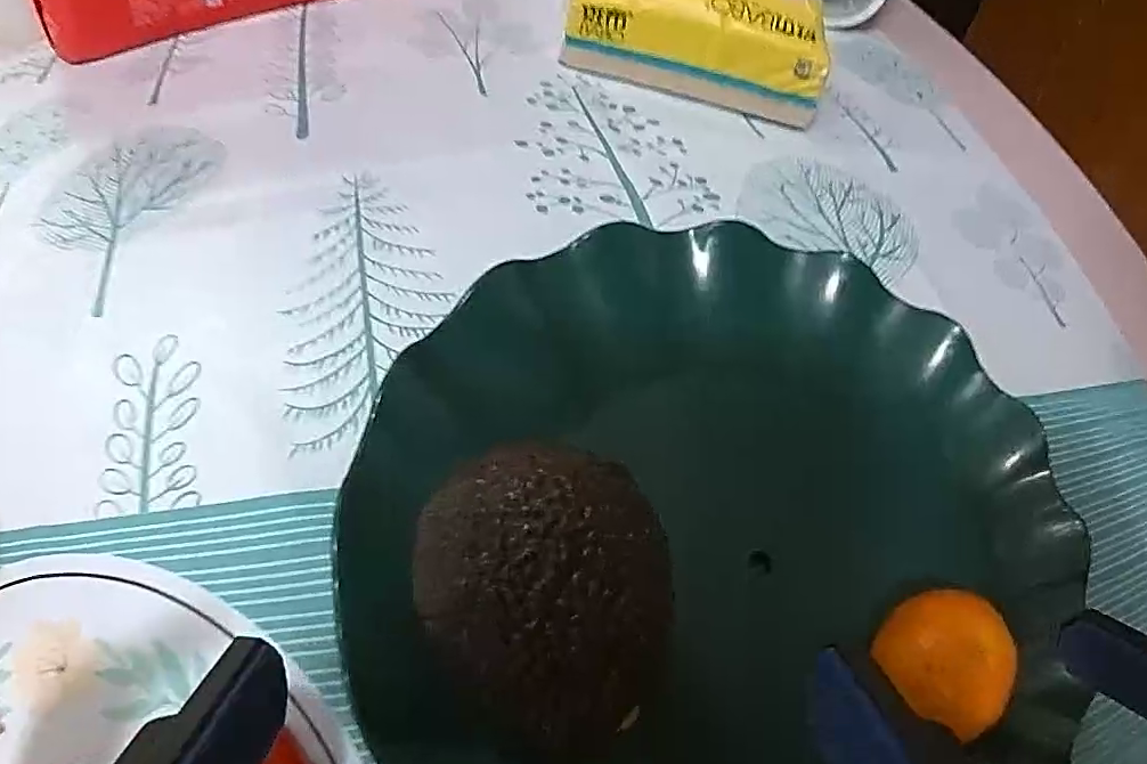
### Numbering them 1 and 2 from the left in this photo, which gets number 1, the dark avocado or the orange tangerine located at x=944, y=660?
the dark avocado

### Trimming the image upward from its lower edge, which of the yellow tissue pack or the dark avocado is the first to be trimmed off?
the dark avocado

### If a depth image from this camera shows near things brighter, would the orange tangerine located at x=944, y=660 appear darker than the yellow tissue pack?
no

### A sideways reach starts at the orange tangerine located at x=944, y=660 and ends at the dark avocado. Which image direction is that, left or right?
left

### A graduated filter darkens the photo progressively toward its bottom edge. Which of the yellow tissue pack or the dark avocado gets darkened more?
the dark avocado

